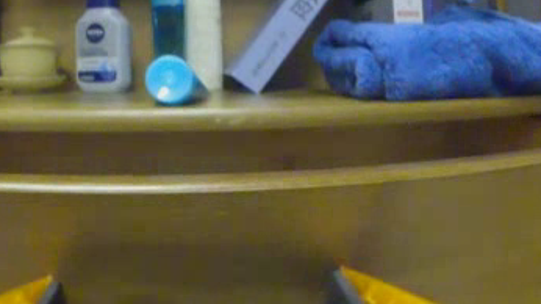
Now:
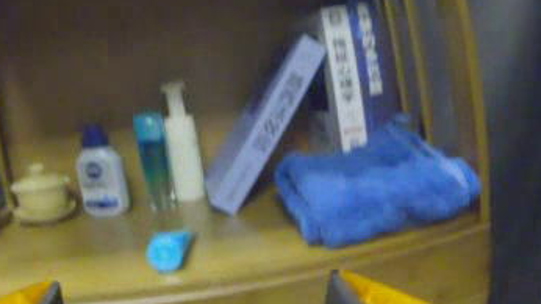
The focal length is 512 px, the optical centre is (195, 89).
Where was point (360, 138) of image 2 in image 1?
[416, 25]
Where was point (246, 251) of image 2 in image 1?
[274, 108]
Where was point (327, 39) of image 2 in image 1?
out of view
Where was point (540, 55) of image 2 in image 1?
out of view
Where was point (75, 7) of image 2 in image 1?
out of view
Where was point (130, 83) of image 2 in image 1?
out of view
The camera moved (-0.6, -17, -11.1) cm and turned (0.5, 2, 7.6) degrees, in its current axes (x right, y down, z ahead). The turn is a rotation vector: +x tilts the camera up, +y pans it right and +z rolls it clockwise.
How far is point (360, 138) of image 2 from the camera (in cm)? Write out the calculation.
Match in image 1: (416, 25)
Lens distortion: too large to triangulate
Estimated depth ≈ 61.0 cm
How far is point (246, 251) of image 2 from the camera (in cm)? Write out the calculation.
Match in image 1: (274, 108)
Lens distortion: too large to triangulate
Estimated depth ≈ 46.8 cm
